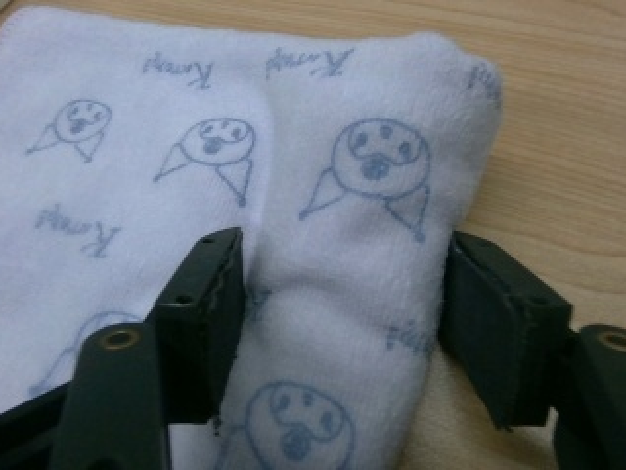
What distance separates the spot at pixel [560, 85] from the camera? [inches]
The camera is 5.3 inches from the spot at pixel [560, 85].
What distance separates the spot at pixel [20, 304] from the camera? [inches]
The camera is 4.1 inches from the spot at pixel [20, 304].
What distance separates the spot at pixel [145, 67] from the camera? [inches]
The camera is 5.3 inches from the spot at pixel [145, 67].
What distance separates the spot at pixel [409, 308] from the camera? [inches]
The camera is 3.4 inches from the spot at pixel [409, 308].
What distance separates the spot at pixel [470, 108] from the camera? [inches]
The camera is 3.7 inches from the spot at pixel [470, 108].
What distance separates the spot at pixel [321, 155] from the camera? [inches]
The camera is 3.7 inches from the spot at pixel [321, 155].
